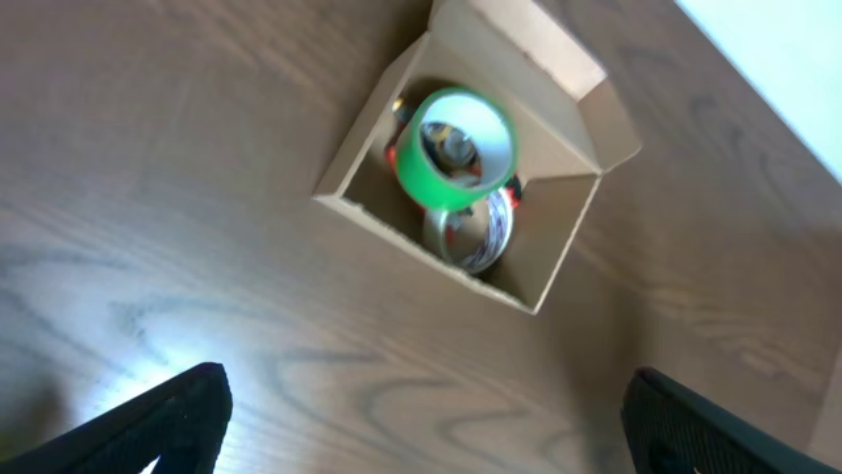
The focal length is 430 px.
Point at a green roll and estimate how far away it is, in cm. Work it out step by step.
Location: (457, 107)
Endpoints: (420, 203), (492, 104)
Size in pixels = √((492 − 420)² + (203 − 104)²) = 122 px
Actual size ≈ 9.6 cm
Distance from the camera = focal length × actual size ÷ size in pixels = 430 × 9.6 ÷ 122 = 33.8 cm
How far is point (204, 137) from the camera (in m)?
0.34
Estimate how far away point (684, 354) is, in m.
0.62
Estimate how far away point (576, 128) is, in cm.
40.3
